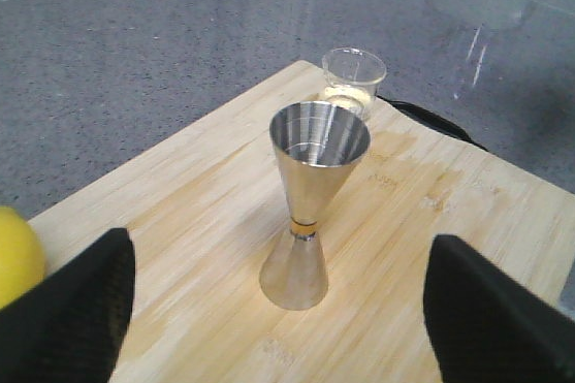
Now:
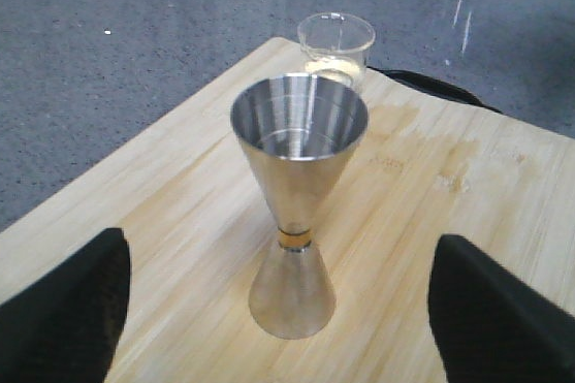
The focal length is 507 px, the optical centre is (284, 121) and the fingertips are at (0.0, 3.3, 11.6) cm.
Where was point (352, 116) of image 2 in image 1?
[358, 139]
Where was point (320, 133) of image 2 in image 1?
[333, 149]
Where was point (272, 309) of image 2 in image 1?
[277, 284]
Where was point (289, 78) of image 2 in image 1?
[315, 105]
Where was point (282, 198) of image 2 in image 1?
[298, 194]
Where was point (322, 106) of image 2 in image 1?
[337, 129]
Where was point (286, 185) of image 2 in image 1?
[303, 184]
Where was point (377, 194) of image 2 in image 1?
[372, 205]
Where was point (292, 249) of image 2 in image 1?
[300, 236]
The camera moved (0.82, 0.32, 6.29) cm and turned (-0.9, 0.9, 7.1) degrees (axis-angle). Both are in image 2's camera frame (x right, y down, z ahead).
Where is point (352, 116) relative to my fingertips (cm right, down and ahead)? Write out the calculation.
In image 1: (358, 139)
Lens distortion: small
With the camera's turn undone = (358, 139) rotated by (0.9, -0.9, -7.1) degrees = (351, 122)
Disparity in y = 122 - 116 = 6 px, too small to triangulate
Depth: about 18.1 cm
Right of the camera = (x - centre x) * depth / focal length = (352 - 284) * 18.1 / 507 = 2.4 cm
Down from the camera = (y - centre y) * depth / focal length = (116 - 121) * 18.1 / 507 = -0.2 cm
From the fingertips = (right, down, depth) - fingertips = (2.4, -0.2, 18.1) - (0.0, 3.3, 11.6) = (2.4, -3.5, 6.5) cm
If I closed now, would that point be between the fingertips? no
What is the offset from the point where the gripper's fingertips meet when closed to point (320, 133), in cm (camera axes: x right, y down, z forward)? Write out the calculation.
In image 1: (333, 149)
Lens distortion: small
With the camera's turn undone = (333, 149) rotated by (0.9, -0.9, -7.1) degrees = (328, 135)
Disparity in x = 328 - 320 = 8 px, too small to triangulate
Depth: about 19.3 cm
Right of the camera = (x - centre x) * depth / focal length = (320 - 284) * 19.3 / 507 = 1.4 cm
Down from the camera = (y - centre y) * depth / focal length = (133 - 121) * 19.3 / 507 = 0.5 cm
From the fingertips = (right, down, depth) - fingertips = (1.4, 0.5, 19.3) - (0.0, 3.3, 11.6) = (1.4, -2.8, 7.7) cm
If I closed now, would that point be between the fingertips? no
